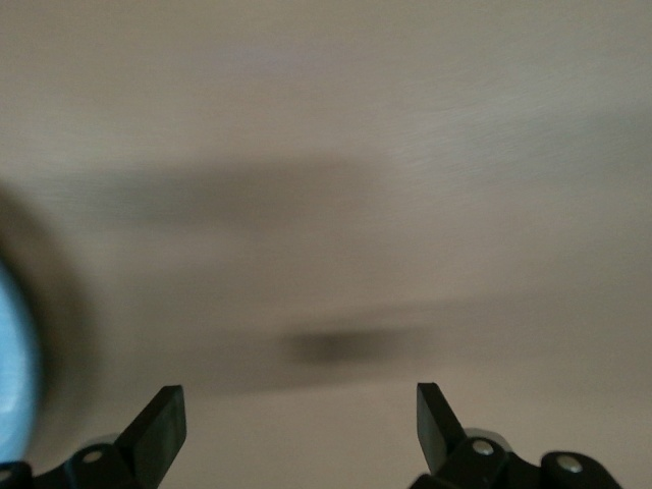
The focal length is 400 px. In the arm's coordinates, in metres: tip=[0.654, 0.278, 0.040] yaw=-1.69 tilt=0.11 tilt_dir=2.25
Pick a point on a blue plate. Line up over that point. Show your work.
Blue plate: pixel (18, 345)
Where the gripper would land: (312, 349)
Gap right in the picture ≈ -0.142 m
Gap up in the picture ≈ 0.007 m
Picture right, in the arm's axes = (cos(yaw), sin(yaw)) = (cos(-1.69), sin(-1.69)) = (-0.119, -0.993)
Picture up, in the arm's axes = (-sin(yaw), cos(yaw)) = (0.993, -0.119)
Move = gap right × picture right + gap up × picture up = -0.142 × (-0.119, -0.993) + 0.007 × (0.993, -0.119) = (0.024, 0.140) m
New position = tip + move = (0.654, 0.278) + (0.024, 0.140) = (0.678, 0.418) m
Distance to move = √(0.024² + 0.140²) = 0.142 m
Already lined up (within 0.02 m)? 0.142 ≥ 0.02, so no
